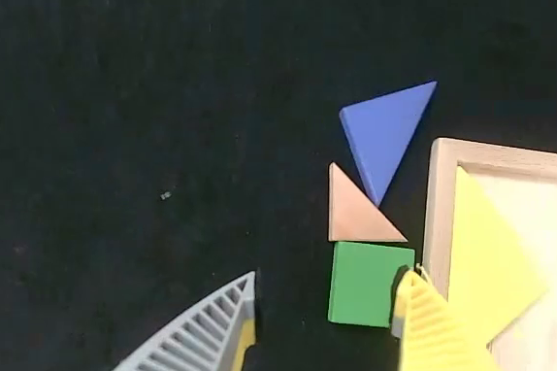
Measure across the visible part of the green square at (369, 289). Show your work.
Actual size ~ 3.5 cm
Endpoints: (366, 325), (375, 244)
Apparent size = sqrt((375 - 366)**2 + (325 - 244)**2) = 81 px
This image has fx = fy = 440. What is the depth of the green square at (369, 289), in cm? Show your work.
Distance = focal length * actual size / apparent size = 440 * 3.5 / 81 = 19.0 cm
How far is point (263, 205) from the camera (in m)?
0.197
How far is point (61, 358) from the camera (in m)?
0.183
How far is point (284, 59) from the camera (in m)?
0.205
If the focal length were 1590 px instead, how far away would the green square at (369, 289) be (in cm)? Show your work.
Distance = focal length * actual size / apparent size = 1590 * 3.5 / 81 = 68.7 cm
